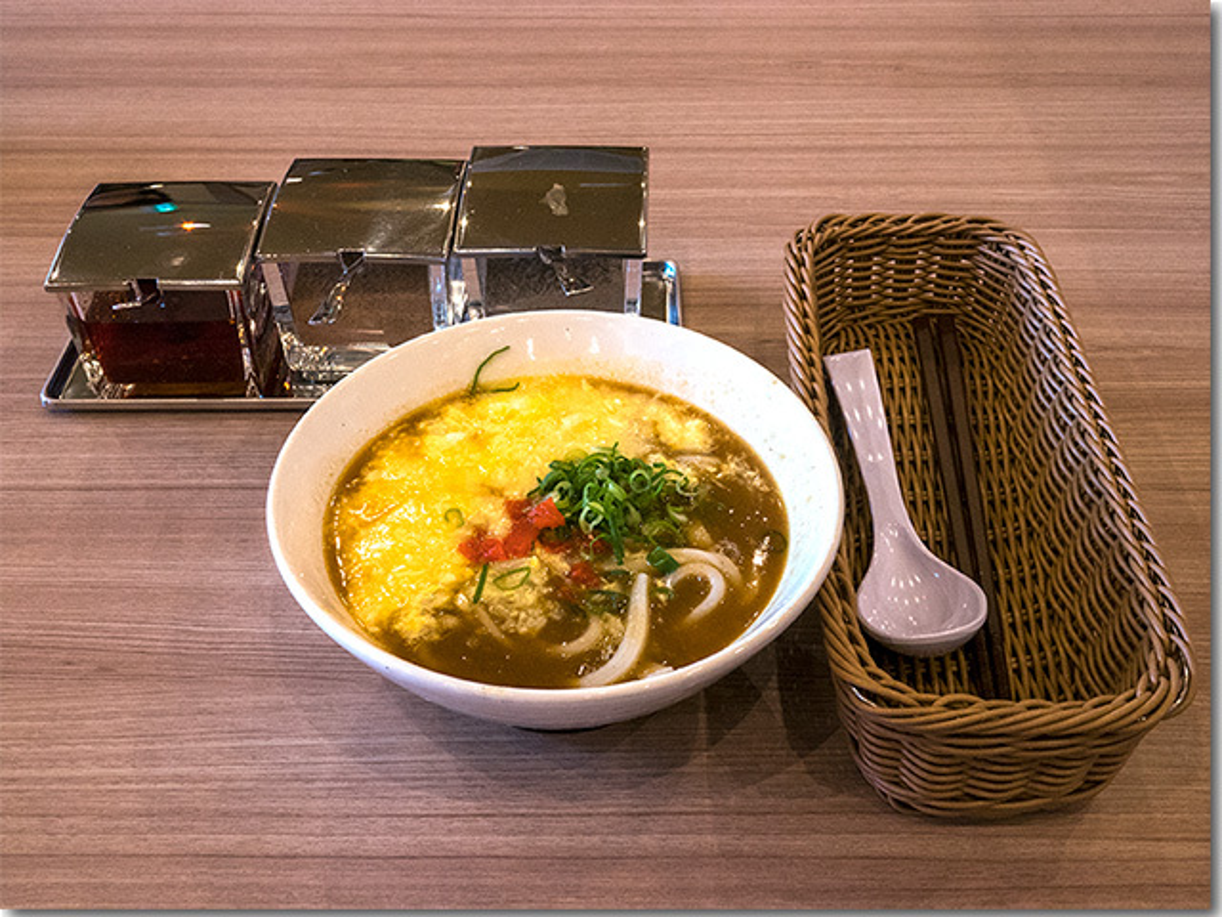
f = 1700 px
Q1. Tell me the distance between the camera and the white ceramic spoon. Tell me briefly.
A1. Roughly 0.61 metres from the viewpoint.

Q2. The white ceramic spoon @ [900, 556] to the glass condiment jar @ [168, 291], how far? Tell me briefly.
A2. About 0.29 metres, straight-line.

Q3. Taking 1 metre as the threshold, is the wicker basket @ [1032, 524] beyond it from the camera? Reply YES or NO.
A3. NO.

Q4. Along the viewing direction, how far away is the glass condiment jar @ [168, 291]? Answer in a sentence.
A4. Its depth is about 0.65 metres.

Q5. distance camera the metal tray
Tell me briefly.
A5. Somewhere near 0.68 metres.

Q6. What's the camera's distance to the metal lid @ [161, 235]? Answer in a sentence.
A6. It's about 0.66 metres away.

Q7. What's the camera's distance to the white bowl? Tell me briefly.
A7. Close to 0.64 metres.

